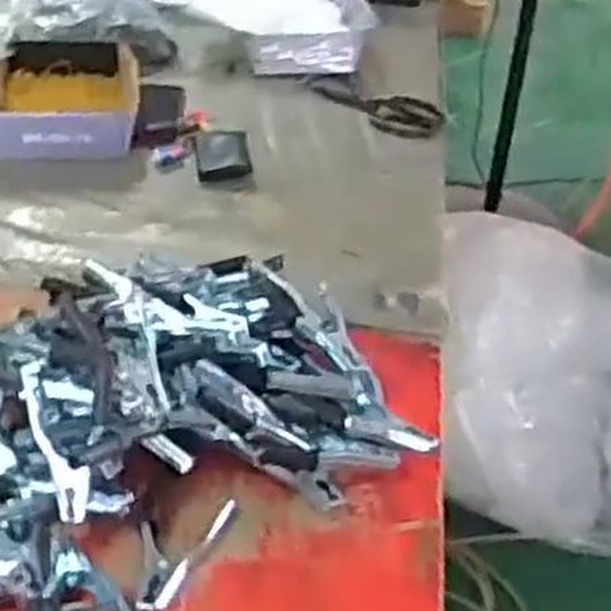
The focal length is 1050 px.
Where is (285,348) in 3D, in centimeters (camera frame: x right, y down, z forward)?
(-2.3, 4.7, 116.3)

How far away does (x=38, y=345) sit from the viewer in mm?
964

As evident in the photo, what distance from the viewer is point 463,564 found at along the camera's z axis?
1.976 meters

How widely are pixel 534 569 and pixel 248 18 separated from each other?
117.2cm

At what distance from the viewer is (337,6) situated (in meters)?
1.831

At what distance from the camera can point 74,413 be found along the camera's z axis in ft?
3.061

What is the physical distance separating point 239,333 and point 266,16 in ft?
3.243

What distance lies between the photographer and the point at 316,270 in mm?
1384

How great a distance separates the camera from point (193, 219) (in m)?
1.422

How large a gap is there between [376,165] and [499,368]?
58.5 centimetres

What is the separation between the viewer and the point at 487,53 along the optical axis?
2.874 meters

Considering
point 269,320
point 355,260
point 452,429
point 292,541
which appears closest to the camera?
point 292,541

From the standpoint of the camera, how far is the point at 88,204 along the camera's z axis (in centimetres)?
142.8

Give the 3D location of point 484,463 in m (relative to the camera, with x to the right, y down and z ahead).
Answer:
(0.339, 0.298, 2.034)

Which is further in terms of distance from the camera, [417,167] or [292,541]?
[417,167]

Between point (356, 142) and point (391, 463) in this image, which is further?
point (356, 142)

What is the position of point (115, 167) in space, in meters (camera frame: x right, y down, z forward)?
(-0.274, -0.198, 1.500)

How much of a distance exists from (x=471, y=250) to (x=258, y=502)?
1148 mm

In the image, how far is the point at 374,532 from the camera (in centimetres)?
99.5

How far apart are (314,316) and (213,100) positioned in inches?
25.03

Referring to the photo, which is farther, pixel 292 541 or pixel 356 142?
pixel 356 142

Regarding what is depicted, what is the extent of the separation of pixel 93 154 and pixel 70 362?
2.054 ft

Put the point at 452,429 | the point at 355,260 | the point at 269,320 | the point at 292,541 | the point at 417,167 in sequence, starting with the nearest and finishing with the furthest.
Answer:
the point at 292,541
the point at 269,320
the point at 355,260
the point at 417,167
the point at 452,429
